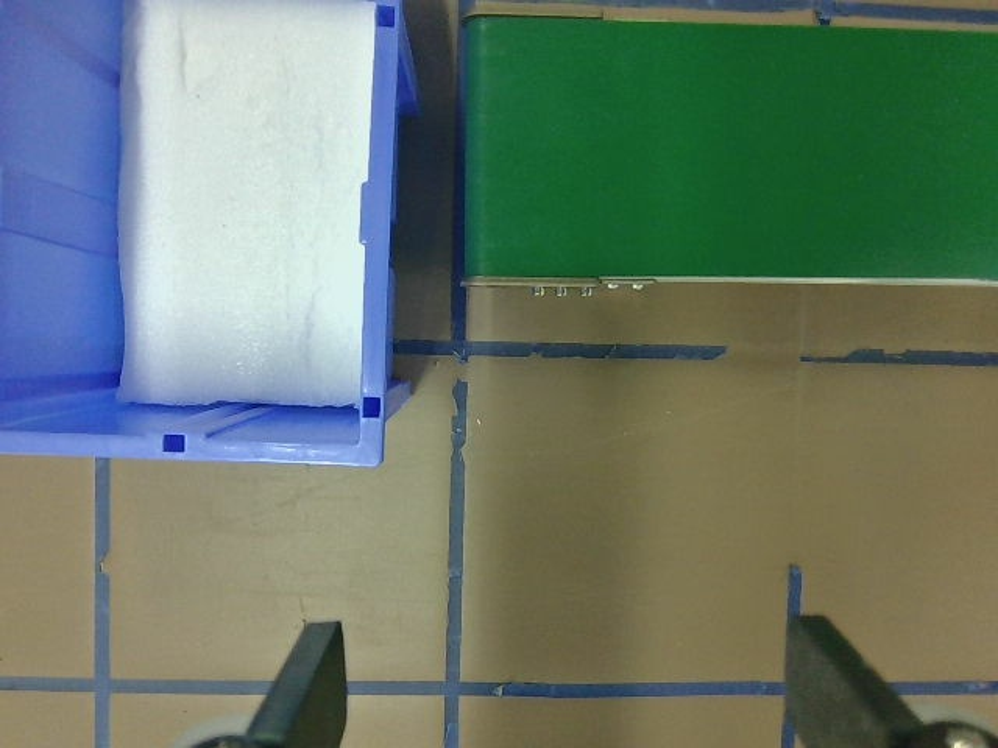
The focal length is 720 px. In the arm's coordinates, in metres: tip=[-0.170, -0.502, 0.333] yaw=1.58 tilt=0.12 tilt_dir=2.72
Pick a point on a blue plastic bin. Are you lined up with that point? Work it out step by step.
Blue plastic bin: at (60, 45)
Where the gripper would land: (501, 459)
Offset right in the image ~ -0.238 m
Offset up in the image ~ 0.241 m
Image right, in the arm's axes = (cos(yaw), sin(yaw)) = (cos(1.58), sin(1.58)) = (-0.009, 1.000)
Image up, in the arm's axes = (-sin(yaw), cos(yaw)) = (-1.000, -0.009)
Move = offset right * image right + offset up * image up = -0.238 * (-0.009, 1.000) + 0.241 * (-1.000, -0.009) = (-0.239, -0.240) m
New position = tip + move = (-0.170, -0.502) + (-0.239, -0.240) = (-0.409, -0.742) m
Length of the move = sqrt((-0.239)**2 + (-0.240)**2) = 0.339 m
Lined up (within 0.02 m)? 0.339 >= 0.02, so no
